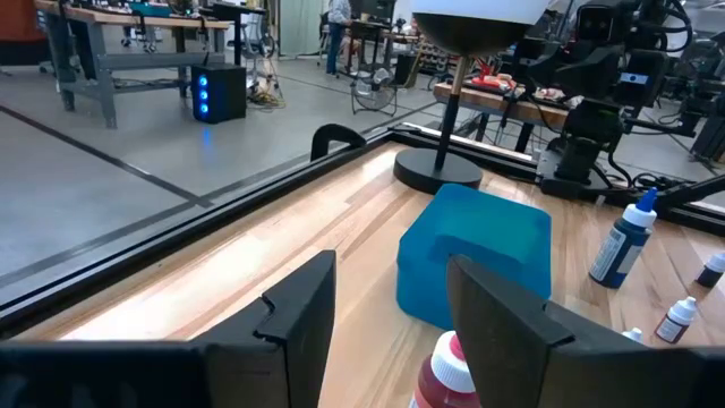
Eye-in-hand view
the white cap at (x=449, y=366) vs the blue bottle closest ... the white cap
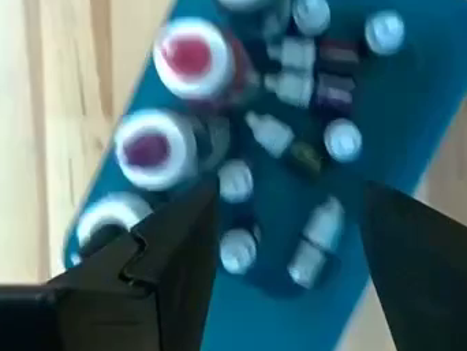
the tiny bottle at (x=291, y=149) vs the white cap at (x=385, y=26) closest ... the white cap
